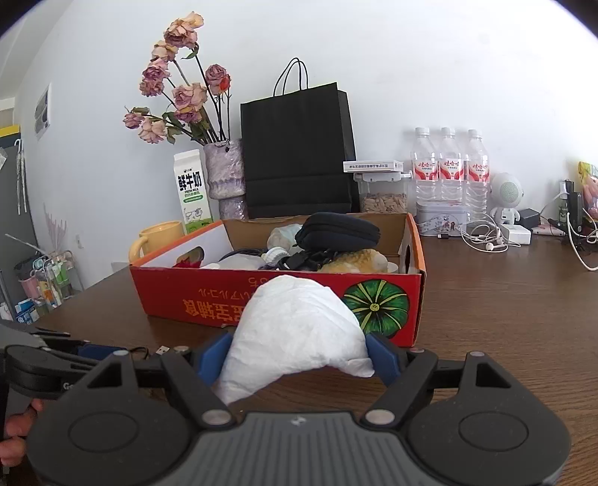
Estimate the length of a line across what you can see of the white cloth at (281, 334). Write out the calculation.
True size: about 6.1 cm
Edges: (231, 344), (357, 320)
Apparent size = sqrt((357 - 231)^2 + (344 - 320)^2) = 128 px
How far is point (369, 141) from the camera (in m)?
0.60
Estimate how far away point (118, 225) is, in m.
1.05
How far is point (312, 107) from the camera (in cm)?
51.2
